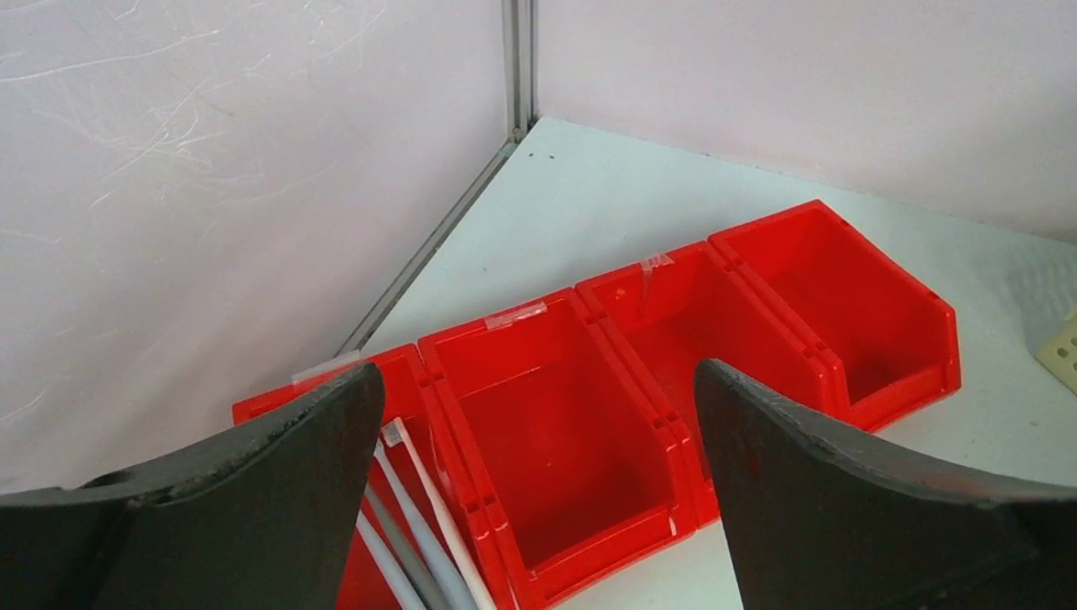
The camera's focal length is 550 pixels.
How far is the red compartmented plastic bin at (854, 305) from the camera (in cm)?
42.0
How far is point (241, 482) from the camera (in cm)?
8.1
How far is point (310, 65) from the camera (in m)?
0.38
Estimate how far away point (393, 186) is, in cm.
52.1
